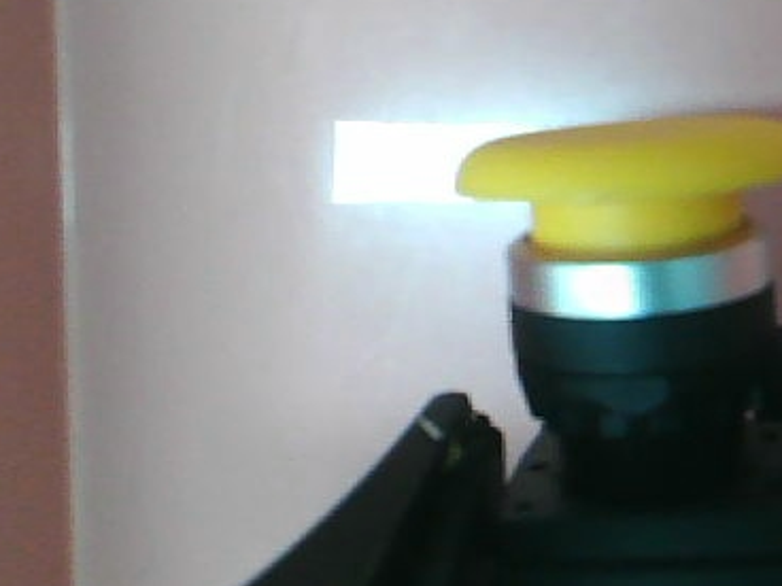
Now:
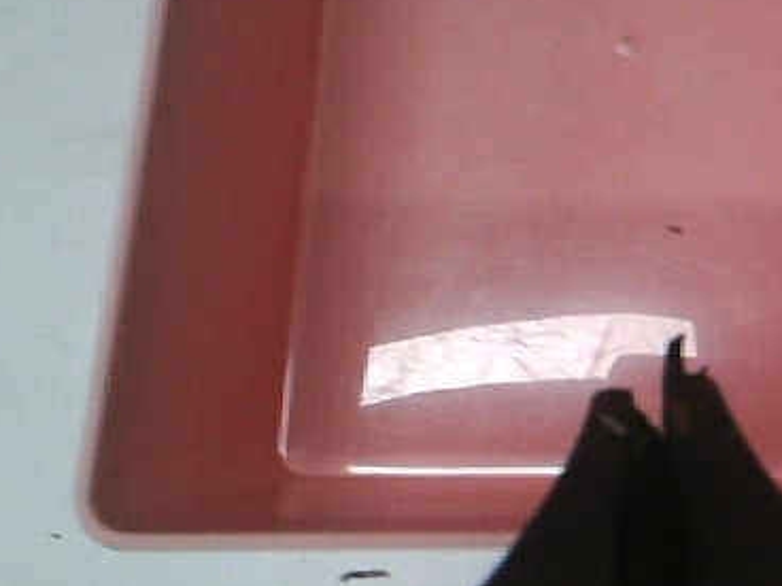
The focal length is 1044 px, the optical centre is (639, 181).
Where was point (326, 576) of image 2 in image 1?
out of view
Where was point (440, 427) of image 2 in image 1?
out of view
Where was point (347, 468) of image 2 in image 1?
out of view
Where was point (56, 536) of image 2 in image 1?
out of view
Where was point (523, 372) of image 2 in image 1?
out of view
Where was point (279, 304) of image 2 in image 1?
out of view
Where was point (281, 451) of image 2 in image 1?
out of view
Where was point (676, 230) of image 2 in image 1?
out of view
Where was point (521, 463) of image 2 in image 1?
out of view
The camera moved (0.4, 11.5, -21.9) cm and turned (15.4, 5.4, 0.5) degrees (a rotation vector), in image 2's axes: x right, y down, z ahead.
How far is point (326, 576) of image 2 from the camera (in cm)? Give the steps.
Match in image 1: out of view, so can't triangulate
Depth by eye ~ 33.6 cm
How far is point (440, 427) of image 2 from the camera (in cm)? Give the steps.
Match in image 1: out of view, so can't triangulate
Depth by eye ~ 34.0 cm
